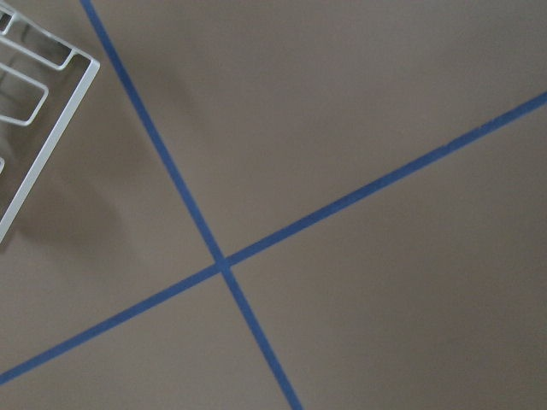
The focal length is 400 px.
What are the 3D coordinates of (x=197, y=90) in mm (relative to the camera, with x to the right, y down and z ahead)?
(-74, -114, 388)

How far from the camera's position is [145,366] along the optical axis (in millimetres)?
379

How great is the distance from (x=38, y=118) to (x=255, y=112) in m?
0.22

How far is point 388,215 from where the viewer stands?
361 mm

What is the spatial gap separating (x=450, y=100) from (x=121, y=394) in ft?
1.35

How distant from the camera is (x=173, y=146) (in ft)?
1.27

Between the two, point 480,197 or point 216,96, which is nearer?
point 480,197

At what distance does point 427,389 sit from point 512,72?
292 millimetres

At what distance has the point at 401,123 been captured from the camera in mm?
364

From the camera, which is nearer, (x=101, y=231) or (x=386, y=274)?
(x=386, y=274)

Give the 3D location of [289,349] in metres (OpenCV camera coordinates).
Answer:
(0.014, 0.131, 0.364)

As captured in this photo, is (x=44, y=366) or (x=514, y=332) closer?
(x=514, y=332)

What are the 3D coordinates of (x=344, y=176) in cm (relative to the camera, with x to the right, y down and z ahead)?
(6.5, -2.9, 36.7)

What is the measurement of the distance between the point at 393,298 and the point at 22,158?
0.39 metres

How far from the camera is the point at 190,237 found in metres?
0.38

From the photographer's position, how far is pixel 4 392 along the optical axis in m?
0.39

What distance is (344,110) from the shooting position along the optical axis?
37.0cm

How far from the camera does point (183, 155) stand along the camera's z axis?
0.39 meters

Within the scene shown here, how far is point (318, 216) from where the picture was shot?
368mm

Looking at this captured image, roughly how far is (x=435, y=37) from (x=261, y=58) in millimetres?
161

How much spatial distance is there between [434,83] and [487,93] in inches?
1.85
